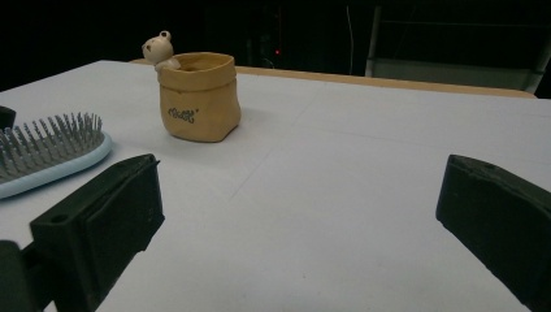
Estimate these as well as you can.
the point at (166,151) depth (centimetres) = 28.8
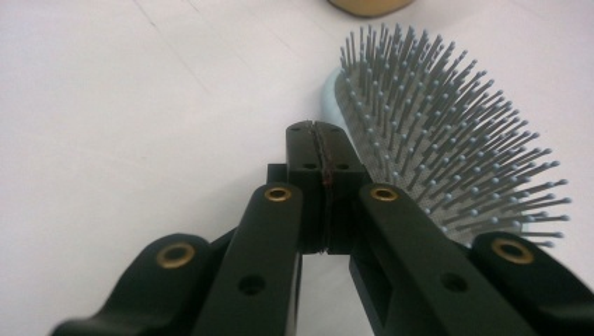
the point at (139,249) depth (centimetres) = 11.8
